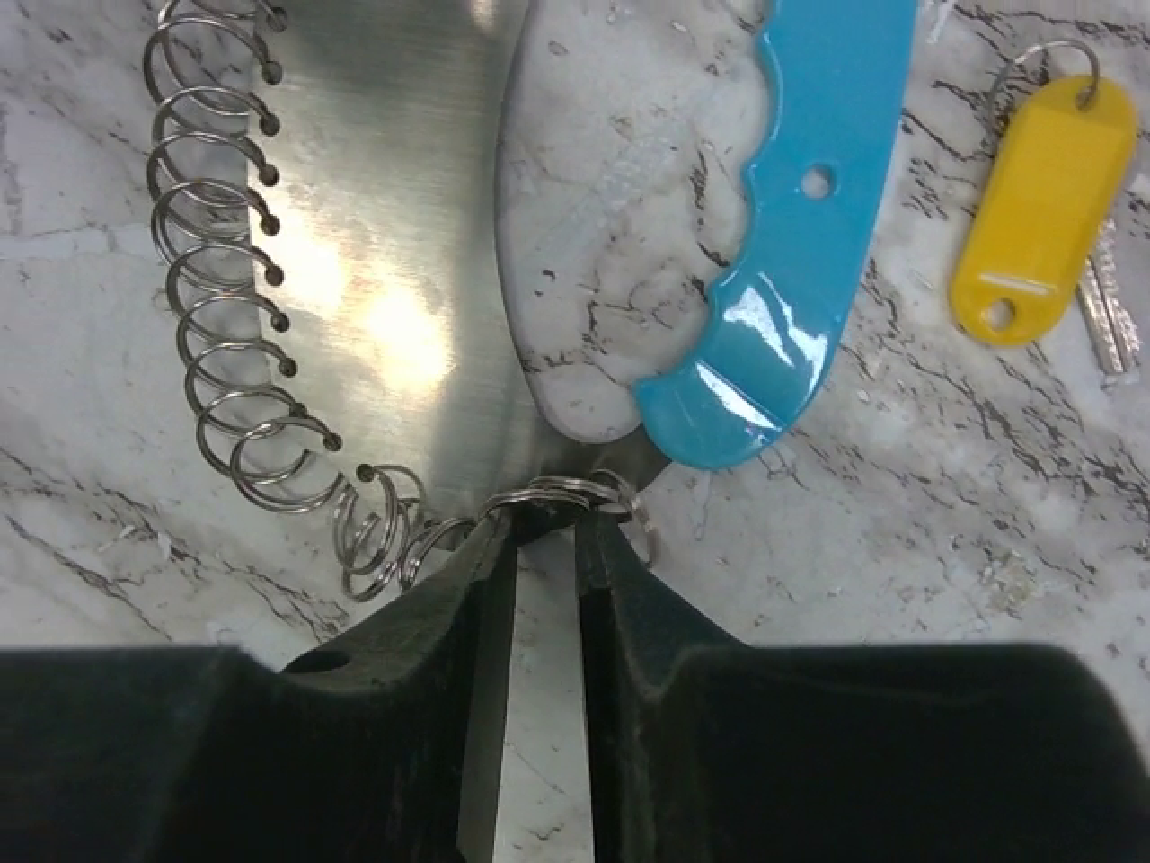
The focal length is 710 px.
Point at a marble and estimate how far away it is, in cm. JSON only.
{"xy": [956, 495], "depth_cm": 14.8}
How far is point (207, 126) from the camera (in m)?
0.14
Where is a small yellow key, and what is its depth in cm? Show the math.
Position in the image: (1064, 160)
Endpoints: (988, 187), (1098, 231)
Size in the image = √((1098 − 988)² + (231 − 187)²) = 118 px
Actual size ≈ 2.2 cm
Depth = focal length × actual size / size in the image = 710 × 2.2 / 118 = 13.2 cm
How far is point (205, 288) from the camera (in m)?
0.15
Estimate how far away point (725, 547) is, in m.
0.15
